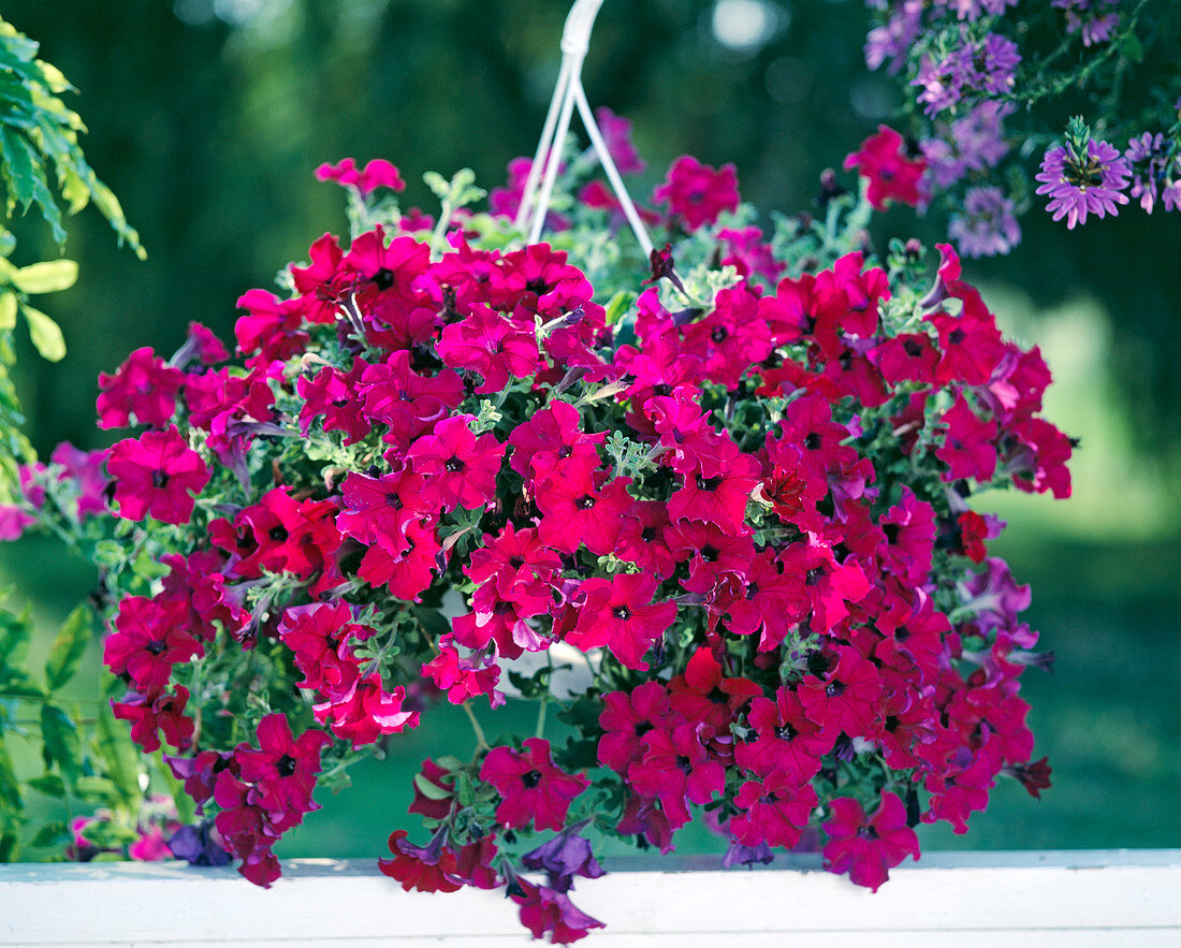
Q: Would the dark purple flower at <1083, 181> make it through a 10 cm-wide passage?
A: yes
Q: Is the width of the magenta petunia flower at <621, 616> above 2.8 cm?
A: yes
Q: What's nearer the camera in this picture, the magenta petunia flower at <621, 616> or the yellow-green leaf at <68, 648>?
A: magenta petunia flower
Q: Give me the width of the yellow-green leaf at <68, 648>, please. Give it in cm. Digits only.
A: 2.3
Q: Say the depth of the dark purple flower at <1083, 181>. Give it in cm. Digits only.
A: 92.1
